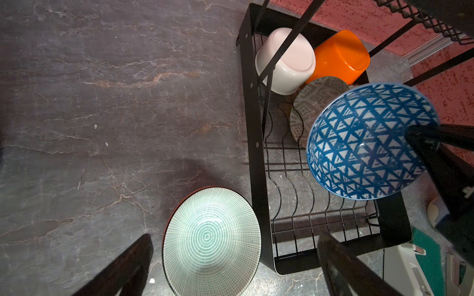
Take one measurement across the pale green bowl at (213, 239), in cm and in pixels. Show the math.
Real size ≈ 11.2 cm
Edges: (163, 241), (261, 241)
Size in the image = 261 - 163 = 98 px
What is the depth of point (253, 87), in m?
0.263
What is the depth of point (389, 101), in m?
0.171
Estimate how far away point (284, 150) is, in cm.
32.7
